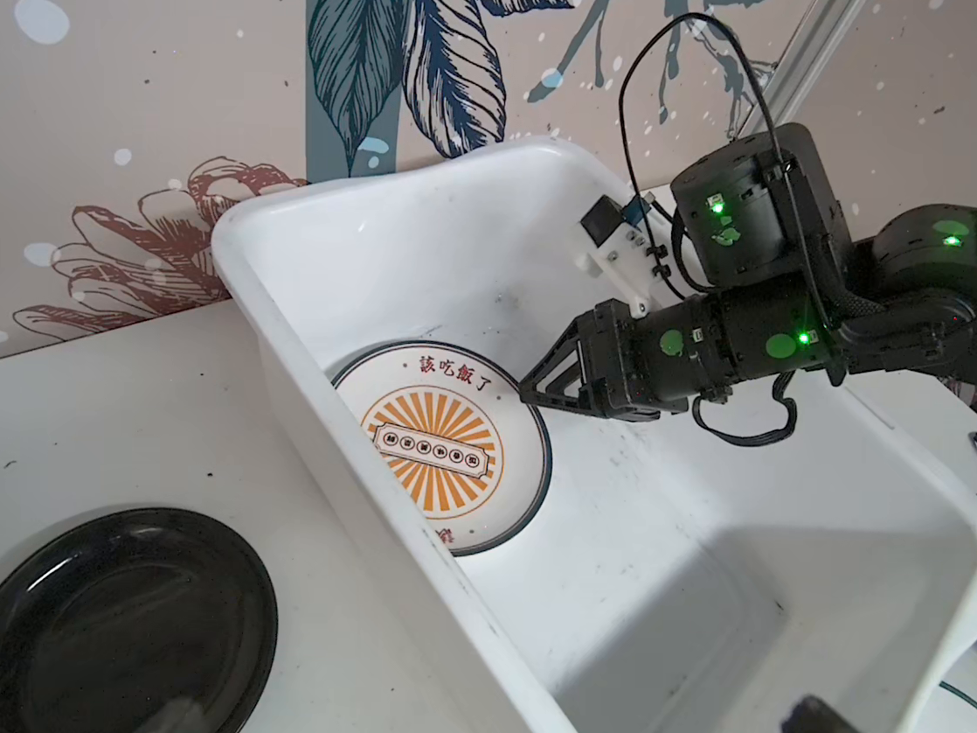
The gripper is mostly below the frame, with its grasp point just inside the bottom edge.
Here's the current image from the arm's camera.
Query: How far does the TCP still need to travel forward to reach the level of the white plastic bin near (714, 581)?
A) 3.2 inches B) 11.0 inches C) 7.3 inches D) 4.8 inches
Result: B
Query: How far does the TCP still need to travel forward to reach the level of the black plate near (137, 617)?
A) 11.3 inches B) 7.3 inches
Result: B
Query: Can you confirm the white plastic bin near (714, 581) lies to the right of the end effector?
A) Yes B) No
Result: A
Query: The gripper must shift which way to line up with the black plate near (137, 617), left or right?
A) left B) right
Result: A
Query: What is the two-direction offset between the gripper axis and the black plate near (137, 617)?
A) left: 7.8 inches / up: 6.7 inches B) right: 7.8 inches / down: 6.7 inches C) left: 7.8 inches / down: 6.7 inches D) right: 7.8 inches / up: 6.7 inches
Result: C
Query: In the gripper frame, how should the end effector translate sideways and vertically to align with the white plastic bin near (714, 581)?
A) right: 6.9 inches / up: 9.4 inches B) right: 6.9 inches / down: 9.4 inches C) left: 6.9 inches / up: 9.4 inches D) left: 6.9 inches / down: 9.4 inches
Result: B
